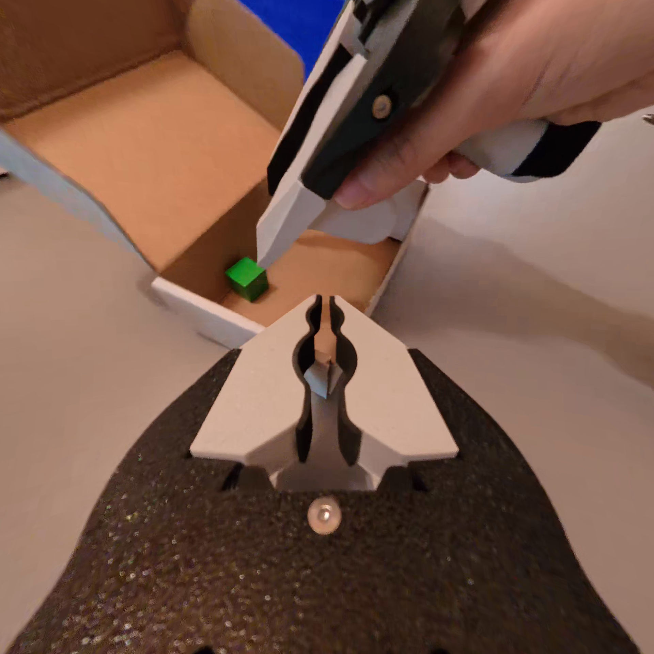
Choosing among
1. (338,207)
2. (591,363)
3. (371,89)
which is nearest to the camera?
(371,89)

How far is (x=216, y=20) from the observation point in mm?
175

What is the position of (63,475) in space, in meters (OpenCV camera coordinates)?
(-0.140, 0.079, 0.146)

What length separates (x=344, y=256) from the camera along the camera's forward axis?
0.23 metres

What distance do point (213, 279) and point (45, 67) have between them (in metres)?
0.13

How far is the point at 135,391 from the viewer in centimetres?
16.9

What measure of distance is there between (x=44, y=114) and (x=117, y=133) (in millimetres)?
31

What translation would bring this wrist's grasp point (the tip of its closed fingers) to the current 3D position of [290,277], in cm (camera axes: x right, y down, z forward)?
(-2.8, -2.4, 6.3)

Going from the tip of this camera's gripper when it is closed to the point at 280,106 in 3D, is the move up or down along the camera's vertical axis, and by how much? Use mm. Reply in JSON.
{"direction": "up", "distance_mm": 145}

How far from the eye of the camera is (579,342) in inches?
7.46

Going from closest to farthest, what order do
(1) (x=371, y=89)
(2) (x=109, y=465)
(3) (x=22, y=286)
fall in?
1. (1) (x=371, y=89)
2. (2) (x=109, y=465)
3. (3) (x=22, y=286)

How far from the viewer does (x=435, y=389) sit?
8.1cm

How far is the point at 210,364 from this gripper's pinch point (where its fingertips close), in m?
0.09

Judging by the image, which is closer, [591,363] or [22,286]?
[591,363]

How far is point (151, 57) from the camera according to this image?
0.18 metres

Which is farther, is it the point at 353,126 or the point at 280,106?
the point at 280,106

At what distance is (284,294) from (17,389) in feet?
0.57

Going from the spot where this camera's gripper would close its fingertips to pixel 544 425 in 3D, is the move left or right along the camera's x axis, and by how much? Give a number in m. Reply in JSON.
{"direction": "right", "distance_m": 0.128}

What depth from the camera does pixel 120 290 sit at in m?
0.21

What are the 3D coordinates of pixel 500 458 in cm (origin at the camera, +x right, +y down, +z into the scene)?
(4.0, 3.0, 6.4)

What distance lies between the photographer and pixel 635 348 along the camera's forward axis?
187mm

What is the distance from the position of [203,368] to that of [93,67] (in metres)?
0.18

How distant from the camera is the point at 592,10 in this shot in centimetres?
7.0

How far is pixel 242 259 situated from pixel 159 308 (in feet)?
0.23

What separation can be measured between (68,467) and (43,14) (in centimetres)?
22.7

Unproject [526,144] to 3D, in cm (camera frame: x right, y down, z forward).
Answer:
(8.8, -8.0, 12.1)

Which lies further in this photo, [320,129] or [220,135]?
[220,135]
